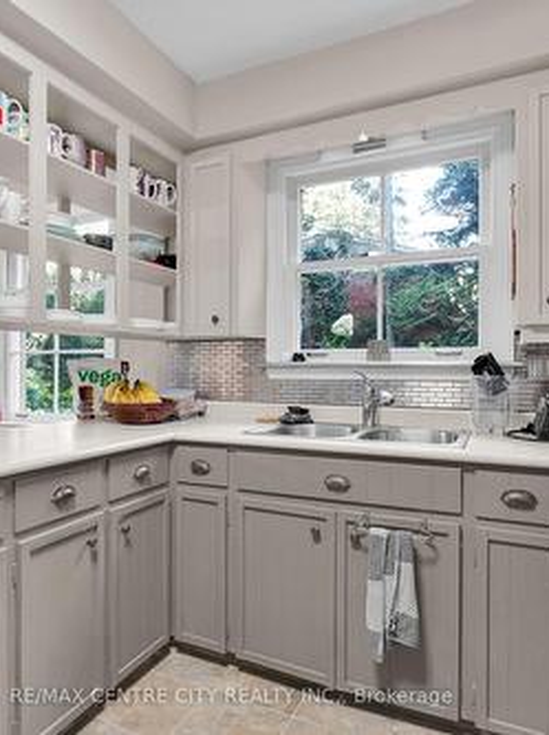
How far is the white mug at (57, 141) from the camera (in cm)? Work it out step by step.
Endpoints: (56, 124), (56, 155)
Actual size ≈ 12.6 cm
Size in pixels = 155 − 124 = 31 px
Focal length ≈ 540 px
Distance = focal length × actual size ÷ size in pixels = 540 × 12.6 ÷ 31 = 219.5 cm
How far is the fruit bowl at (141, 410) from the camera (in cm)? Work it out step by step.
Endpoints: (108, 415), (177, 409)
Actual size ≈ 31.8 cm
Size in pixels = √((177 − 108)² + (415 − 409)²) = 69 px
Distance = focal length × actual size ÷ size in pixels = 540 × 31.8 ÷ 69 = 248.9 cm
